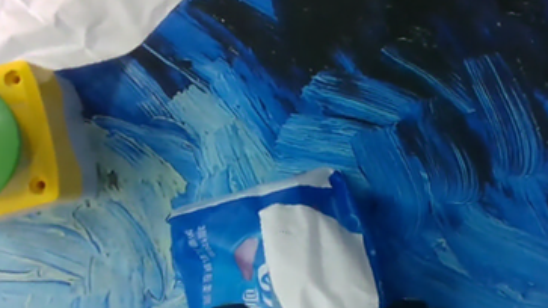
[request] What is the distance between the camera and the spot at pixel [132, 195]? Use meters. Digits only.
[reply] 0.395
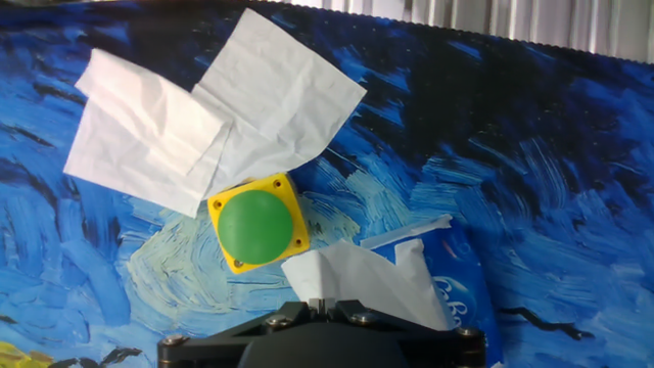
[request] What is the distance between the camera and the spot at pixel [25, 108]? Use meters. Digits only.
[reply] 0.451
